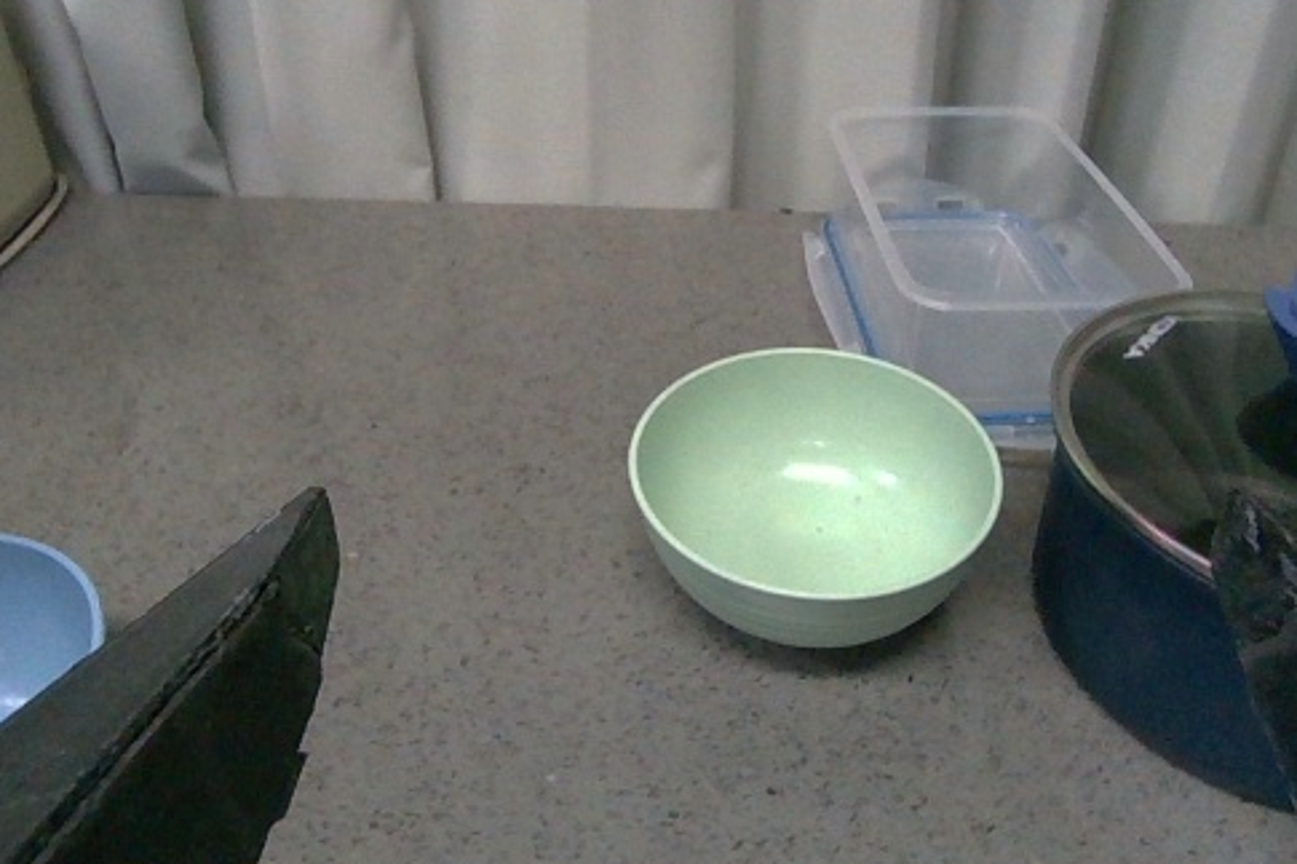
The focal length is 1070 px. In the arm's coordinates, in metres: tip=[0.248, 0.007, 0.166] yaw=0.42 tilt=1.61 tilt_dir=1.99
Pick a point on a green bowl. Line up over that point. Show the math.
Green bowl: at (816, 490)
Where the gripper would land: below the image
Gap right in the image: about 0.049 m
Gap up in the image: about 0.276 m
Image right, in the arm's axes = (cos(yaw), sin(yaw)) = (cos(0.42), sin(0.42)) = (0.913, 0.408)
Image up, in the arm's axes = (-sin(yaw), cos(yaw)) = (-0.408, 0.913)
Move = gap right * image right + gap up * image up = 0.049 * (0.913, 0.408) + 0.276 * (-0.408, 0.913) = (-0.068, 0.272) m
New position = tip + move = (0.248, 0.007) + (-0.068, 0.272) = (0.180, 0.279) m
Length of the move = sqrt((-0.068)^2 + 0.272^2) = 0.280 m
Lined up before the move (within 0.02 m)? 0.280 >= 0.02, so no
